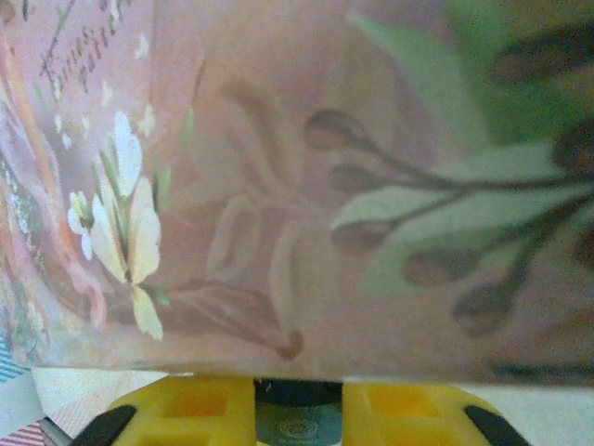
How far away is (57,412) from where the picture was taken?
1.749 feet

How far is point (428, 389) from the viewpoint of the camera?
67 mm

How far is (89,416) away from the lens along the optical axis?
16.46 inches

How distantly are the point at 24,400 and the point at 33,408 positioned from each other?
0.023 meters

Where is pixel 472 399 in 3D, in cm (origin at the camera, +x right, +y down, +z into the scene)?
(3.1, 3.0, 6.3)

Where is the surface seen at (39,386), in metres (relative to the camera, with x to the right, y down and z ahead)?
(-0.407, 0.261, 0.580)

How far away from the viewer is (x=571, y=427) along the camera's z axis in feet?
0.318

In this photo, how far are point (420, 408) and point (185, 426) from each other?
0.136 ft

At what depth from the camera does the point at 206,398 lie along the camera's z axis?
71mm

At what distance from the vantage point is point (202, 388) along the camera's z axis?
71mm

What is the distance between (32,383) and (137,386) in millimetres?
500

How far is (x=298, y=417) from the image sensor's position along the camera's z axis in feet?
0.255

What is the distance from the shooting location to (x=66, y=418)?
0.499 meters
